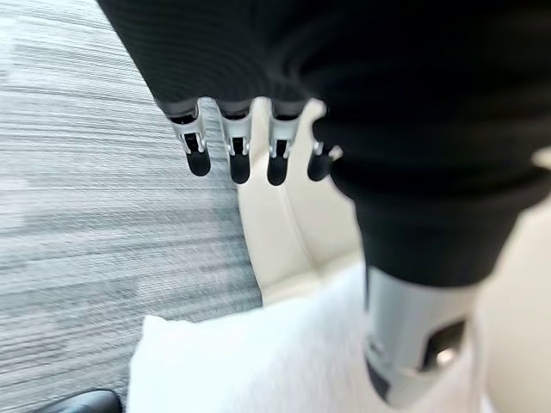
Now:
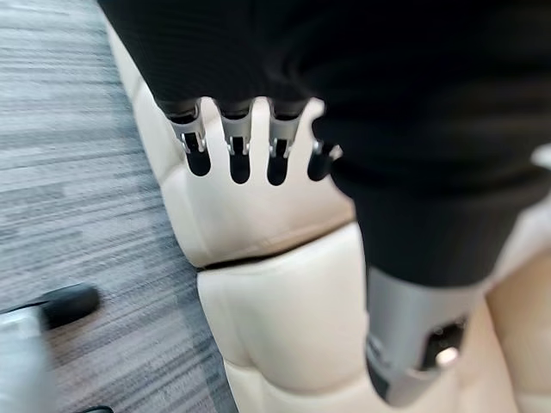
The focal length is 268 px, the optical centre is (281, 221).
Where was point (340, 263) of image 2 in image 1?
out of view
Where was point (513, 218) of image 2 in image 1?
on the gripper
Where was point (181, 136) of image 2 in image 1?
on the gripper
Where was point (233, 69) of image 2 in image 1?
on the gripper
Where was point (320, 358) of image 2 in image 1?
out of view
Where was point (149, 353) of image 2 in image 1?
out of view
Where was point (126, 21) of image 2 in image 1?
on the gripper
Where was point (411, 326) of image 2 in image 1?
on the gripper
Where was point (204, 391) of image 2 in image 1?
out of view
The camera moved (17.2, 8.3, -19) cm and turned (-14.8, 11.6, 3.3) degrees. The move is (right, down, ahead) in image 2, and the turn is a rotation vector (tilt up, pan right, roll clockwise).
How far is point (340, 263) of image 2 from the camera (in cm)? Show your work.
In image 1: out of view, so can't triangulate
Depth by eye: about 36.3 cm
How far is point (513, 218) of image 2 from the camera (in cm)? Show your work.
In image 1: it moves with the camera, so can't triangulate
Depth by eye: about 5.1 cm
